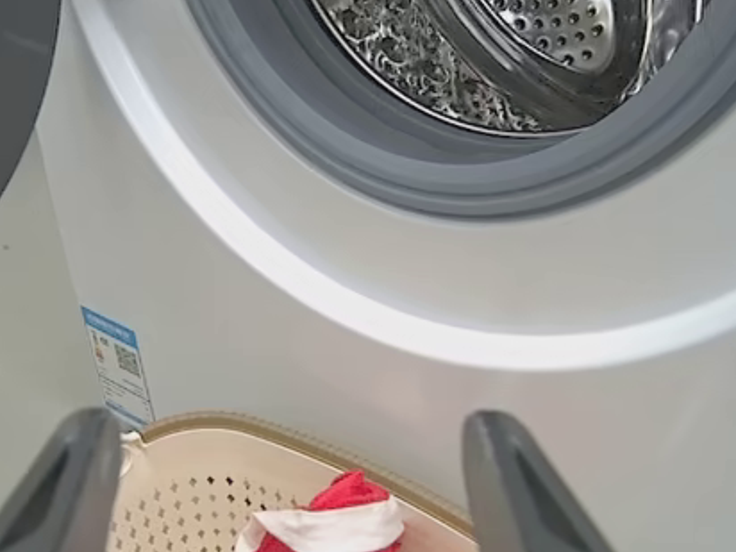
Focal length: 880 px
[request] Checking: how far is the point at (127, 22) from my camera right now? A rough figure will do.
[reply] Around 53 centimeters.
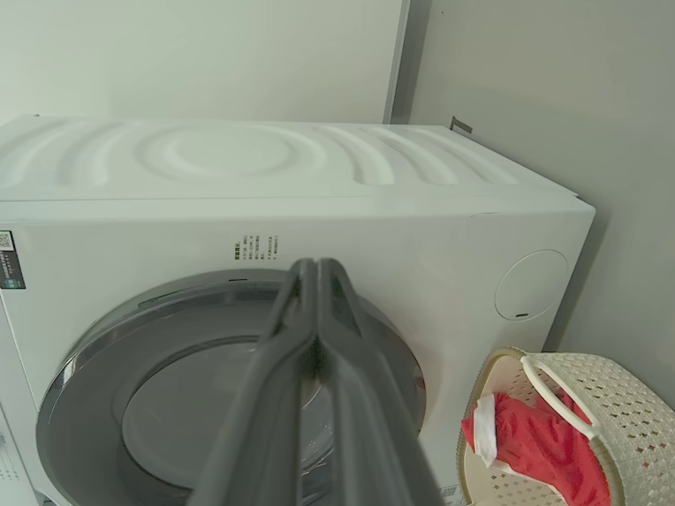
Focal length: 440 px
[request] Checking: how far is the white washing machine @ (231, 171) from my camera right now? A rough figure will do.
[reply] Around 53 centimeters.
